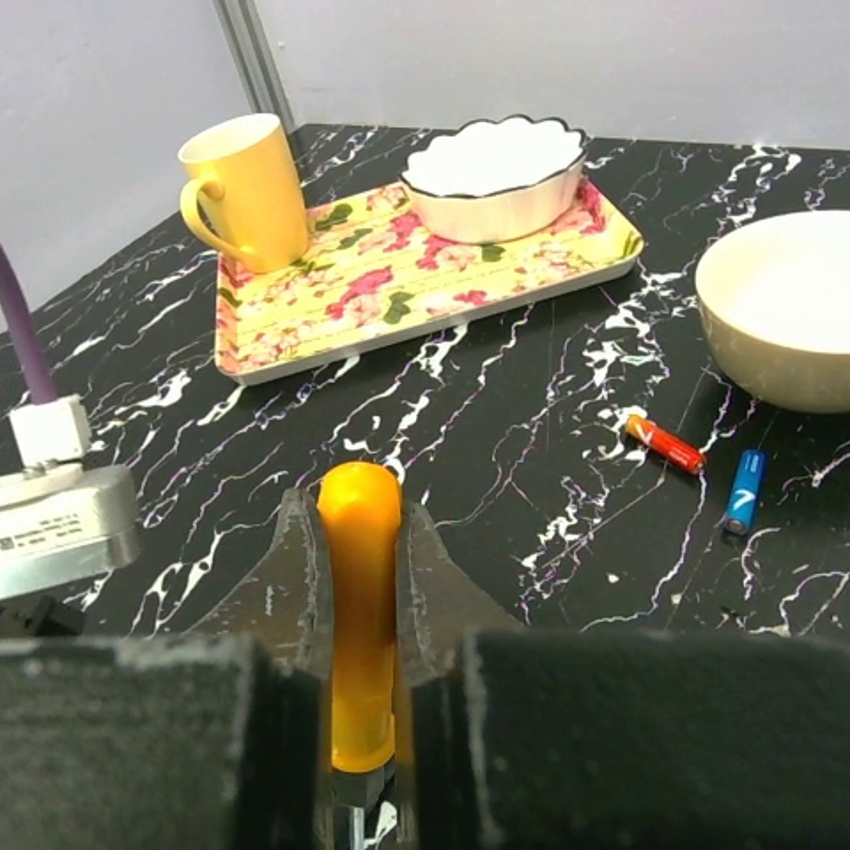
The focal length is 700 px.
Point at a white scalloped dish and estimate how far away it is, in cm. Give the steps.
Pixel: (468, 167)
Edges: (418, 213), (587, 140)
Span in pixels = sqrt((587 - 418)^2 + (213 - 140)^2) = 184 px
Actual span: about 13.4 cm
Distance = focal length * actual span / span in pixels = 700 * 13.4 / 184 = 51.0 cm
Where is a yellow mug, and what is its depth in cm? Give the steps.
Pixel: (239, 167)
Edges: (222, 125), (258, 271)
Span in pixels = sqrt((258 - 222)^2 + (271 - 125)^2) = 150 px
Actual span: about 11.3 cm
Distance = focal length * actual span / span in pixels = 700 * 11.3 / 150 = 52.7 cm
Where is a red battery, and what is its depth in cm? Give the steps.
Pixel: (684, 455)
Edges: (627, 420), (702, 467)
Span in pixels = sqrt((702 - 627)^2 + (467 - 420)^2) = 89 px
Actual span: about 4.3 cm
Distance = focal length * actual span / span in pixels = 700 * 4.3 / 89 = 33.8 cm
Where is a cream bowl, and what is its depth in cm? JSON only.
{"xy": [819, 301], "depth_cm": 34.4}
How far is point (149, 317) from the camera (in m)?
0.568
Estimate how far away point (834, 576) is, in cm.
27.9
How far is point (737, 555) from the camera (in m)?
0.296
